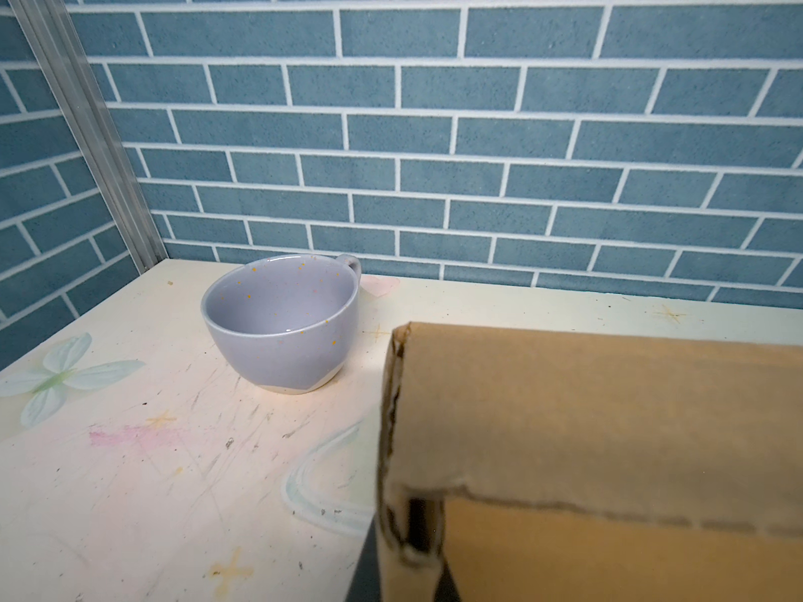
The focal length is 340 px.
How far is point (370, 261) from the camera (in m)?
0.49
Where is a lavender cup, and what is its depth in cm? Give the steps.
Pixel: (278, 310)
Edge pixels: (281, 256), (281, 392)
Size in pixels = 392 − 256 = 136 px
Actual size ≈ 12.4 cm
Distance from the camera = focal length × actual size / size in pixels = 340 × 12.4 / 136 = 31.0 cm
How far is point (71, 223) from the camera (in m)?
0.42
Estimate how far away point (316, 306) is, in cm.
33.7
